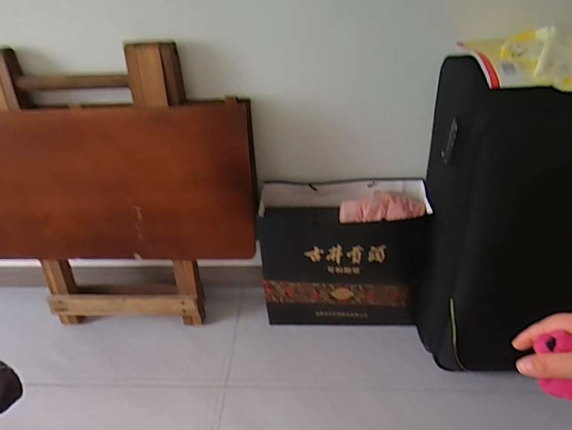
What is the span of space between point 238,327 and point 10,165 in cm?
63.9

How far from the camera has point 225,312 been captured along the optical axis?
110.8 cm

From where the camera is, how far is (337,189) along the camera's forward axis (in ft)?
3.07

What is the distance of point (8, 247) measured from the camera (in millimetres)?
975

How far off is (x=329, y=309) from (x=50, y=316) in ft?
2.48

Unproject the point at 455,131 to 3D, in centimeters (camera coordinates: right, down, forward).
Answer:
(28.6, -14.0, 69.3)

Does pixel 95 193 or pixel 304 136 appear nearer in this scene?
pixel 95 193

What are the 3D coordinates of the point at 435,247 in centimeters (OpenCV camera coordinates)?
(29.9, 6.5, 81.9)

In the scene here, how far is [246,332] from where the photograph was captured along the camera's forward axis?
1048 mm

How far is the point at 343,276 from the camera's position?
94.0 centimetres

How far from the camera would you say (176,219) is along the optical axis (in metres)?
0.92

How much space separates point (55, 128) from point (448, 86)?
0.78 meters

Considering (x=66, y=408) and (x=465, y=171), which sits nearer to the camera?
(x=465, y=171)

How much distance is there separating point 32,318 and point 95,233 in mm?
392

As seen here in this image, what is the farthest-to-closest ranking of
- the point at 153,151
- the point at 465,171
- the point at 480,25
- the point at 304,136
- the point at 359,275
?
the point at 480,25 → the point at 304,136 → the point at 359,275 → the point at 153,151 → the point at 465,171

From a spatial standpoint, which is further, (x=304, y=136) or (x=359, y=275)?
(x=304, y=136)

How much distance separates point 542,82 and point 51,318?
123.5cm

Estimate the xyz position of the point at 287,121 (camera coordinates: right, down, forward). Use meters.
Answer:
(0.003, -0.239, 1.056)

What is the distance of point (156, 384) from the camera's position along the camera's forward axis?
93.7cm

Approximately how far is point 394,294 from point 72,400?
76.9 cm

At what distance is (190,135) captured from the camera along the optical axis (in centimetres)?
84.0

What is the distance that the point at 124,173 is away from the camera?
0.88 metres

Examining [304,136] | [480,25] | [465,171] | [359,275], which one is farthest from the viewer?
[480,25]
